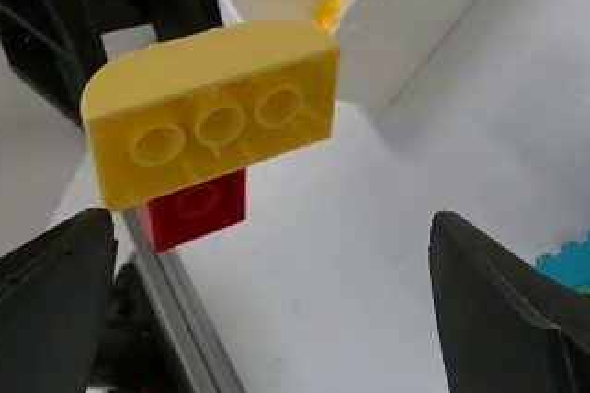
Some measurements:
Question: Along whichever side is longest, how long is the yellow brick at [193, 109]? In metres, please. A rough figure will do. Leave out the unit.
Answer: 0.06

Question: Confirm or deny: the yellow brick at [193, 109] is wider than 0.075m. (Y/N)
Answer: N.

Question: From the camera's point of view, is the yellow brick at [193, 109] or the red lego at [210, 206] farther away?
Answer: red lego

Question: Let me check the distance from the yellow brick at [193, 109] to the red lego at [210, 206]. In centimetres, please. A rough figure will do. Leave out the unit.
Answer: 6

